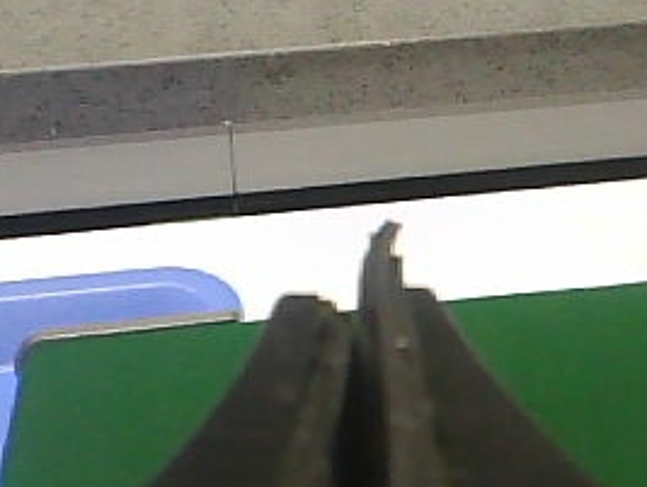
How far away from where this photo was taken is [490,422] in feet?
0.283

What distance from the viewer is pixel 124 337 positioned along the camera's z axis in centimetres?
43.9

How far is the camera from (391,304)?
108 millimetres

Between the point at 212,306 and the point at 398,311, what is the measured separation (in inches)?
16.33

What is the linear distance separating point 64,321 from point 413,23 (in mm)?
222

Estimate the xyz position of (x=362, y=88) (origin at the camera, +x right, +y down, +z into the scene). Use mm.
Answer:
(19, -77, 589)

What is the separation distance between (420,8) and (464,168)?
0.291 feet

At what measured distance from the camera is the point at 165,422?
0.404 m

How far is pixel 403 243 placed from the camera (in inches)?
23.61

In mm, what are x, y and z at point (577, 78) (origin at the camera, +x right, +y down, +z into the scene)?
(129, -83, 593)

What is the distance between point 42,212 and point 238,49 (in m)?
0.139

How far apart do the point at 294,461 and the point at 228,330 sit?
0.358m

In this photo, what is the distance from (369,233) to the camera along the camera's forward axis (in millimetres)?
605

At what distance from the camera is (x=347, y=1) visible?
61.8cm

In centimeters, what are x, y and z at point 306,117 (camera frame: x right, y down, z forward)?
(-0.9, -6.3, 59.7)

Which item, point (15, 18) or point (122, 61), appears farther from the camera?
point (15, 18)

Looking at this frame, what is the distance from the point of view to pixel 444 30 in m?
0.583

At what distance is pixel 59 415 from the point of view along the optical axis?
0.410m

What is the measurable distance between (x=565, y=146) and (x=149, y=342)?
0.930ft
